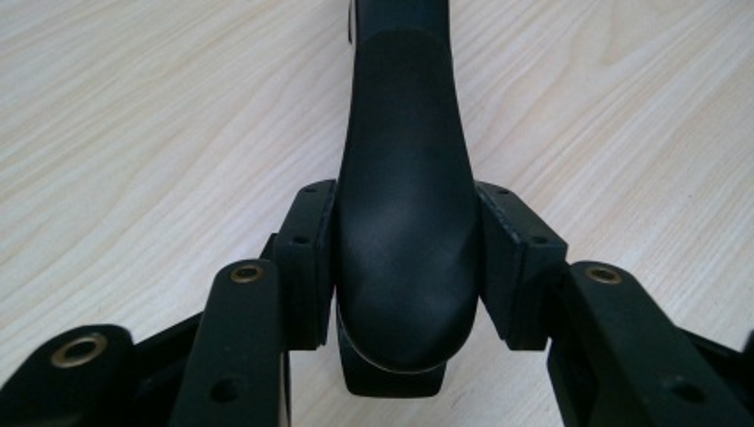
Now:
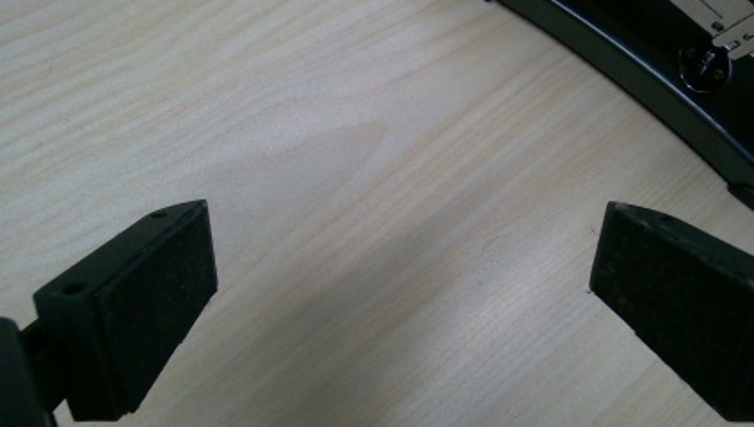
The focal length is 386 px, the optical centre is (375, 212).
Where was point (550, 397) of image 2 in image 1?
out of view
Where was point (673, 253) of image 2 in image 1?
on the gripper
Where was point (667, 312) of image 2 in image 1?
on the gripper
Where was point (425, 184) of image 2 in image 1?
hidden
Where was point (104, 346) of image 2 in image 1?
on the gripper
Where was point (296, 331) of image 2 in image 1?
out of view
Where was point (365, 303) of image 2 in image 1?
out of view
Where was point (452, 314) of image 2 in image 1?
out of view
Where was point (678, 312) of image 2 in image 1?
on the gripper
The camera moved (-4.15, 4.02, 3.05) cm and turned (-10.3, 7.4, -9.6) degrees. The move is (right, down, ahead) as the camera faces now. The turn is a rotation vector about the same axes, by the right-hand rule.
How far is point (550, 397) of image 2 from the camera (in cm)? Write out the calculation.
In image 1: out of view, so can't triangulate
Depth by eye ≈ 13.5 cm
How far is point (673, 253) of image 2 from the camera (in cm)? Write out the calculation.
In image 1: it moves with the camera, so can't triangulate
Depth by eye ≈ 7.0 cm
